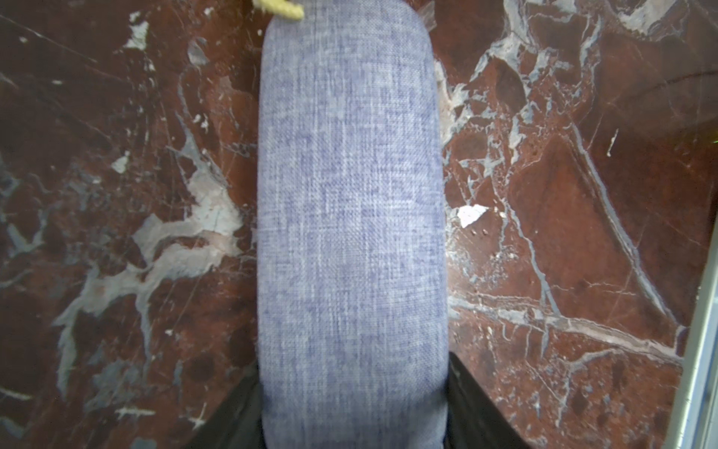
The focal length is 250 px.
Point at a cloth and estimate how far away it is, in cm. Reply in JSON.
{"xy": [352, 345], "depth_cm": 7.3}
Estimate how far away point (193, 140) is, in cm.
10.3
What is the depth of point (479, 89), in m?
0.130
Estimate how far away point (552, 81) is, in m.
0.140
